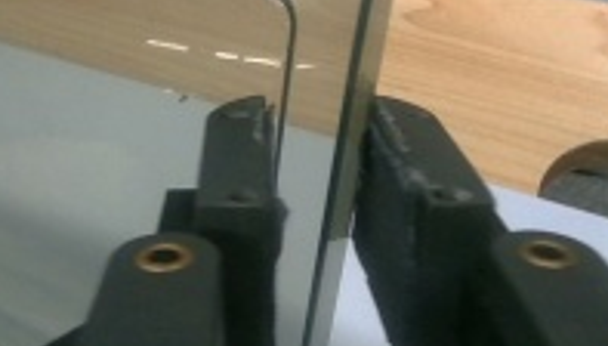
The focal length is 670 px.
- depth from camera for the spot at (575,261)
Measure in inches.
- approx. 2.9 in
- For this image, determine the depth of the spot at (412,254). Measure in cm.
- approx. 8.0 cm
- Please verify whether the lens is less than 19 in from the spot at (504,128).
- yes
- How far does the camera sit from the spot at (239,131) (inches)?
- approx. 3.7 in
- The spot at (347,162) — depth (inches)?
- approx. 4.1 in
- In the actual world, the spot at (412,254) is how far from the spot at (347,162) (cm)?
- approx. 2.7 cm
